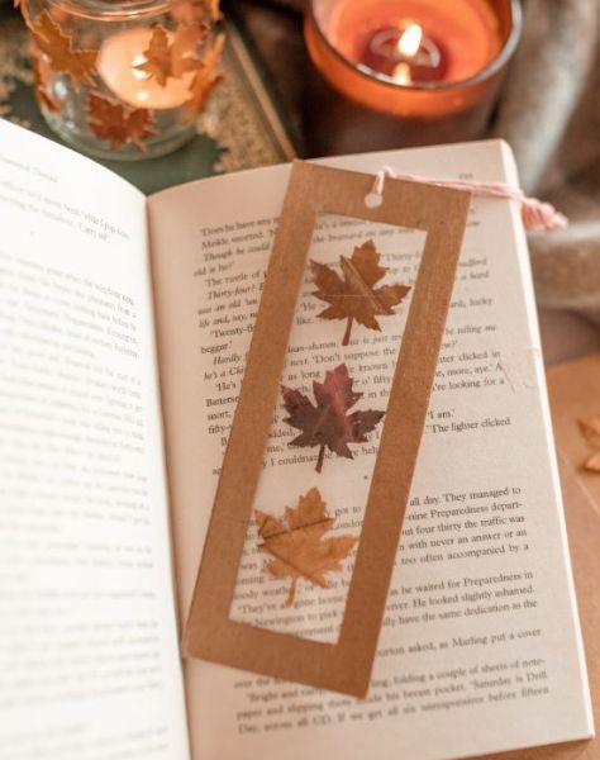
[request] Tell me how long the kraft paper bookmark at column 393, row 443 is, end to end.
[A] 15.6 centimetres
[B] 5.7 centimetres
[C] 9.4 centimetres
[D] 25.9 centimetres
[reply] A
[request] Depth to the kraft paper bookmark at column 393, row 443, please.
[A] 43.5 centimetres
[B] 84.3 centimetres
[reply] A
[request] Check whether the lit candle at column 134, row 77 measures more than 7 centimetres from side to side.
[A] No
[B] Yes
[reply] A
